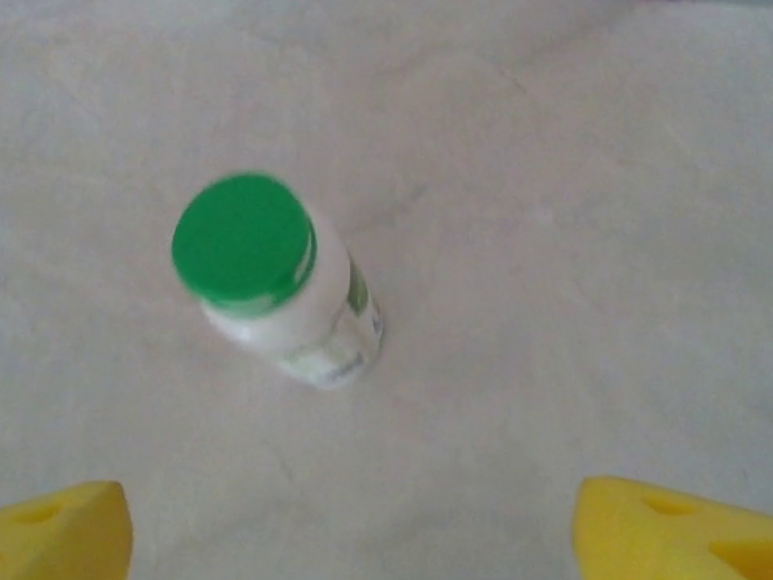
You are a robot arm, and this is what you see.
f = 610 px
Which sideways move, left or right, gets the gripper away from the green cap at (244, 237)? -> Right.
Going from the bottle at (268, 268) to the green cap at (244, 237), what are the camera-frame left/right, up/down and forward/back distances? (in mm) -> 7 millimeters to the left, 9 millimeters up and 4 millimeters forward.
